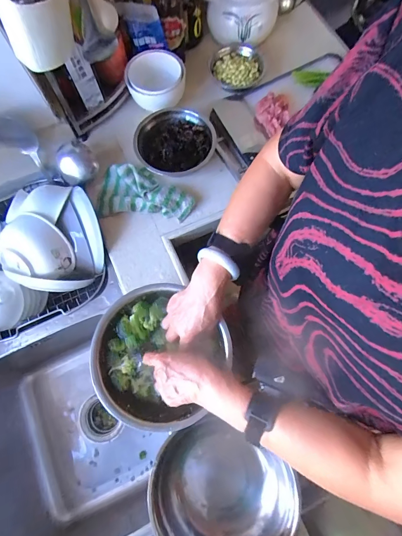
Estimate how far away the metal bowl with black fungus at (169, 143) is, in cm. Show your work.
Opposite edges: (133, 143), (216, 143)
Real size ~ 18.6 cm
Apparent size = 216 - 133 = 83 px
Focal length ~ 300 px
Distance from the camera = focal length * real size / apparent size = 300 * 18.6 / 83 = 67.2 cm
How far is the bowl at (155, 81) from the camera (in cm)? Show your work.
Opposite edges: (153, 49), (153, 112)
Real size ~ 14.6 cm
Apparent size = 112 - 49 = 63 px
Distance from the camera = focal length * real size / apparent size = 300 * 14.6 / 63 = 69.5 cm
